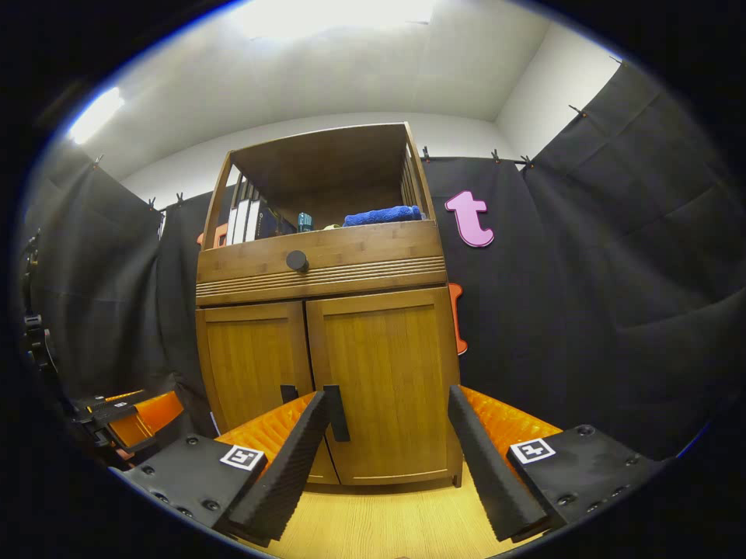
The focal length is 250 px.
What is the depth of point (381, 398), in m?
0.43
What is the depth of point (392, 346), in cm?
45.6
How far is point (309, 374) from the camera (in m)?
0.45
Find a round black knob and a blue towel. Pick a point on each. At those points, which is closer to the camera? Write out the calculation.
Round black knob: pixel (298, 265), depth ≈ 45.1 cm
Blue towel: pixel (402, 212), depth ≈ 55.3 cm
Compare the depths: 45.1 < 55.3
Closer to the camera: round black knob
